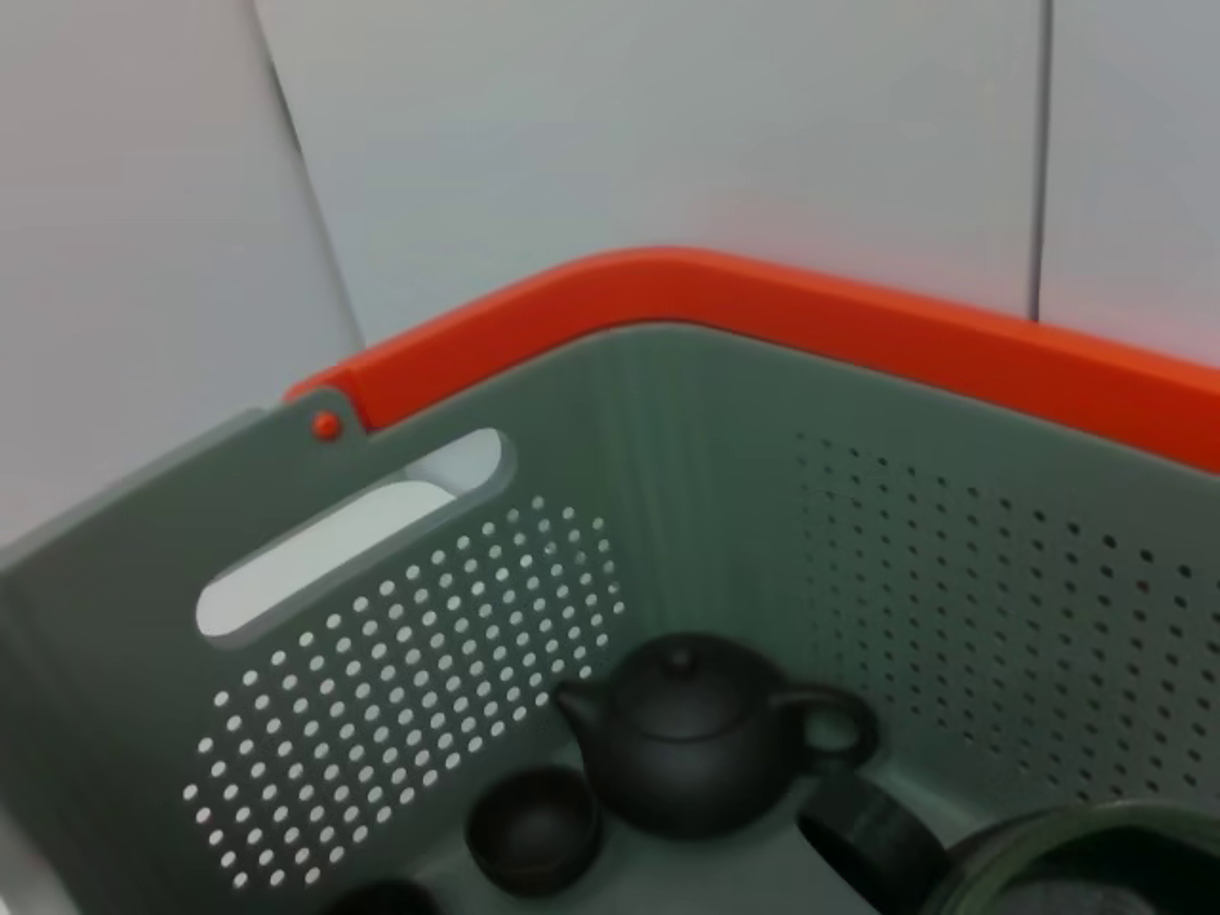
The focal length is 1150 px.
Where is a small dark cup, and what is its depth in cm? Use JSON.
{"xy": [536, 830], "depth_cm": 42.6}
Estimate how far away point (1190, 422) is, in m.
0.282
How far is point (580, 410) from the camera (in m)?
0.403
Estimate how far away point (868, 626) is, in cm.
40.6
